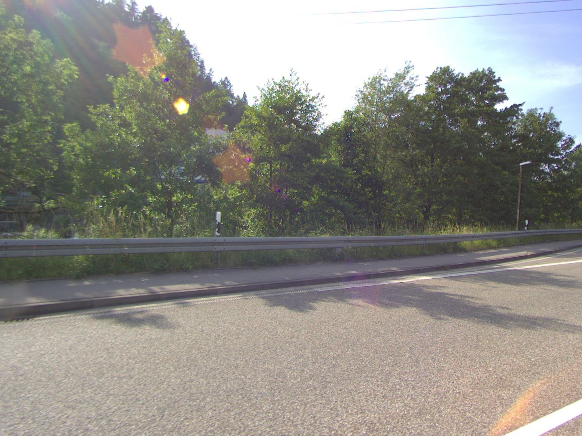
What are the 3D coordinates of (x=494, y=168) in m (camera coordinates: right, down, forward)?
(14.91, -3.51, 25.50)

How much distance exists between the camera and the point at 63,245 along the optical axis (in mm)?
7115

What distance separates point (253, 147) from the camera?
12728 mm

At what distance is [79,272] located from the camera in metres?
7.17

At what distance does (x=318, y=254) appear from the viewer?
10.0 metres

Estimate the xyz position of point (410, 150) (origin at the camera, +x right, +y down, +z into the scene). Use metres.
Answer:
(8.01, -4.32, 23.50)

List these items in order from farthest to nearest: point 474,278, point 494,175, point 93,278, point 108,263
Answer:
1. point 494,175
2. point 474,278
3. point 108,263
4. point 93,278

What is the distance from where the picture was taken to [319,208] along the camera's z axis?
16.6 metres

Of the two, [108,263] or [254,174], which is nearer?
[108,263]

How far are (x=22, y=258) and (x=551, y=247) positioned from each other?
21.7 m

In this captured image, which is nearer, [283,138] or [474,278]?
[474,278]

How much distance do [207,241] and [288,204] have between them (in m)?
7.30

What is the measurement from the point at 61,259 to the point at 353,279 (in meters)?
6.05

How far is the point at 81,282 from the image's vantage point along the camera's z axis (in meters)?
6.68

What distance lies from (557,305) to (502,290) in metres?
1.27

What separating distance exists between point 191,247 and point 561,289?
8.29 metres

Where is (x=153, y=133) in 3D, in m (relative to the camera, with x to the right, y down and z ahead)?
(-4.64, -2.73, 12.42)

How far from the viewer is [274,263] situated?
9.18 meters

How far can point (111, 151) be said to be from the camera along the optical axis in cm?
1138

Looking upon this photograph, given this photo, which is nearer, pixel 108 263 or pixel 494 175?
pixel 108 263

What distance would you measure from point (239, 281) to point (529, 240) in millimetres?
19995

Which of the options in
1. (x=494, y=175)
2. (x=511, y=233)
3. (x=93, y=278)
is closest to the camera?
(x=93, y=278)

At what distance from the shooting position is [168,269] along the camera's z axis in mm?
7909
